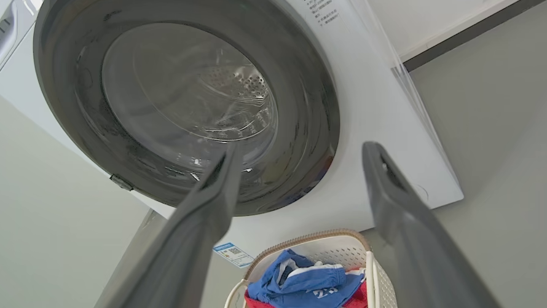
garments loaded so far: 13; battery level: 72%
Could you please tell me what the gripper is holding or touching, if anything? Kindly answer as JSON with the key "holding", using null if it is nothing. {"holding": null}
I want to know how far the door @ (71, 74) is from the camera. 488 mm
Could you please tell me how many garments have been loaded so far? So far, 13 garments have been loaded.
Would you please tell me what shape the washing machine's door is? The washing machine's door is round.
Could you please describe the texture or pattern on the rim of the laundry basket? The rim of the basket is dotted with small perforations.
